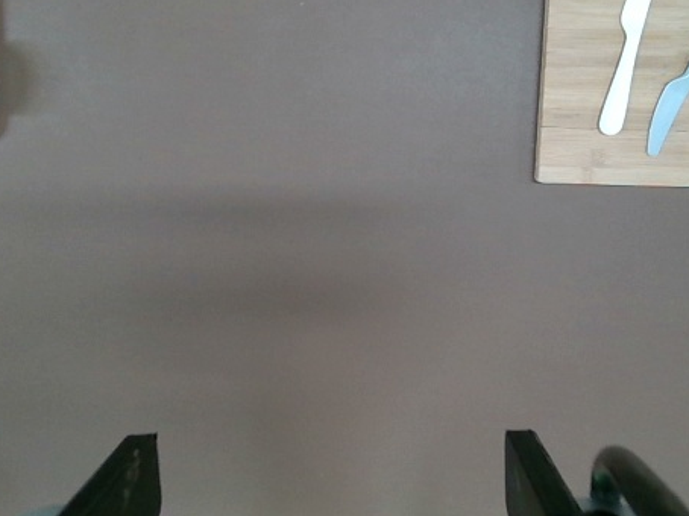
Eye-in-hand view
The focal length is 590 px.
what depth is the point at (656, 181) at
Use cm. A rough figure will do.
57 centimetres

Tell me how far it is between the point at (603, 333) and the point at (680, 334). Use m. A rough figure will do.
0.08 metres

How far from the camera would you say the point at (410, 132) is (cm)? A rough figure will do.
59 centimetres

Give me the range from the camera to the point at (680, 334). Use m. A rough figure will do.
0.61 metres

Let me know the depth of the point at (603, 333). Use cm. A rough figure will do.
62 centimetres

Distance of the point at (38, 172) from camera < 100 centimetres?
yes

